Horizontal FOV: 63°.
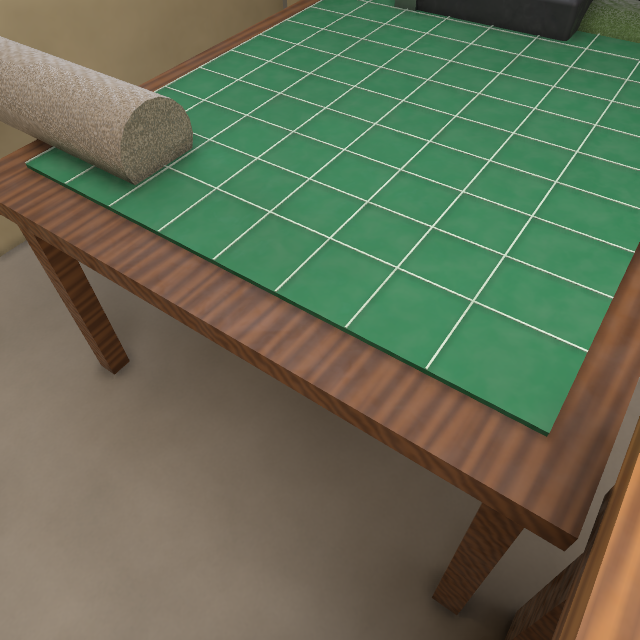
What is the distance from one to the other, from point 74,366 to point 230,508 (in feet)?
2.218

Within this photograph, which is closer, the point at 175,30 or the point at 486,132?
the point at 486,132

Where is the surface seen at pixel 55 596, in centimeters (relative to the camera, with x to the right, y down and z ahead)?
(-58.6, 61.2, 115.7)

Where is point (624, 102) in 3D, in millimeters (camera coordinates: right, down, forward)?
(672, -480, 1153)

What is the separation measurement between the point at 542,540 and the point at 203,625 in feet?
2.555

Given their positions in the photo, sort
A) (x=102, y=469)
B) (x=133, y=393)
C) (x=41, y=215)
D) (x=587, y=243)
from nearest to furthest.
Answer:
(x=587, y=243) < (x=41, y=215) < (x=102, y=469) < (x=133, y=393)

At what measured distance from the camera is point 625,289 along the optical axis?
80.4 centimetres

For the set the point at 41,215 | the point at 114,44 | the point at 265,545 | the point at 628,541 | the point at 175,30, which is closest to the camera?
the point at 628,541

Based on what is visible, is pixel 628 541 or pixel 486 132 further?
pixel 486 132

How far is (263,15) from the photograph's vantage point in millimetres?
2462

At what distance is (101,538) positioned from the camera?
1236mm

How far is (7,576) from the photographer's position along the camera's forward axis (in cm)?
118.7

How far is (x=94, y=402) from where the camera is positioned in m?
1.483

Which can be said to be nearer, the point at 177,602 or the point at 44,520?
the point at 177,602

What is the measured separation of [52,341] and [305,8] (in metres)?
1.291

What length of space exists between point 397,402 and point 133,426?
97.9 cm

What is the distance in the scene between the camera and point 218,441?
1.392 m

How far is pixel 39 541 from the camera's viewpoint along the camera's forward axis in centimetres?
123.6

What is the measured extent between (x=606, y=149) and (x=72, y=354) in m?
1.505

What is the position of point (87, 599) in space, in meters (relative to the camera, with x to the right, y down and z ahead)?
(-0.512, 0.616, 1.151)

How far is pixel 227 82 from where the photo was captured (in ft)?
4.175

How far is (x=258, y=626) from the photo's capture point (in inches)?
43.61

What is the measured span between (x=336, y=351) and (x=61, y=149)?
770 millimetres
